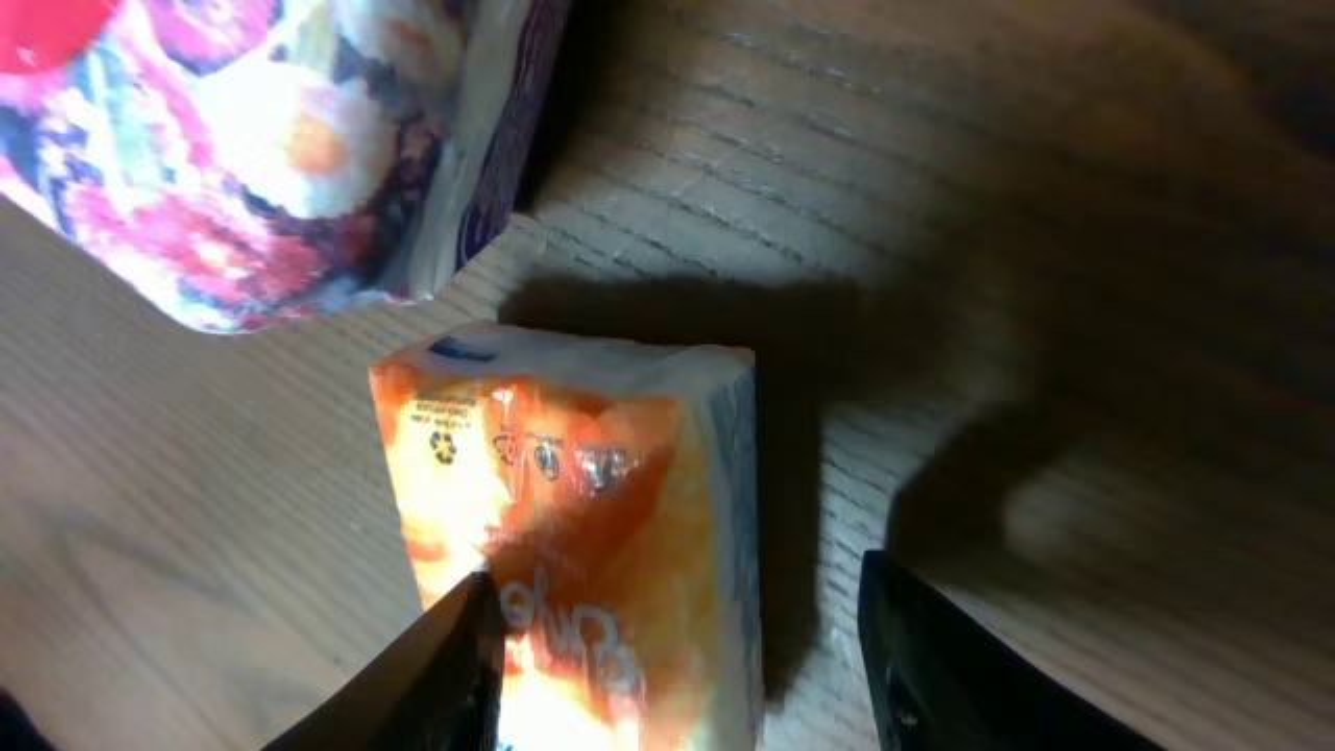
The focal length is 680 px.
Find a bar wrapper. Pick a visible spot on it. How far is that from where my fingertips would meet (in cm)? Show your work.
Where the fingertips would meet: at (659, 620), depth ≈ 9.5 cm
Bar wrapper: at (572, 441), depth ≈ 7.9 cm
Ahead = object depth − fingertip depth = 7.9 − 9.5 = -1.6 cm
Right of the fingertips ≈ -1.0 cm
Down from the fingertips ≈ -2.7 cm
Straight-line distance = √(ahead² + right² + down²) = √((-1.6)² + (-1.0)² + (-2.7)²) = 3.3 cm
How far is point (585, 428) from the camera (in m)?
0.078
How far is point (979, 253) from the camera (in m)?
0.080
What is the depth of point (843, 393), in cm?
9.3
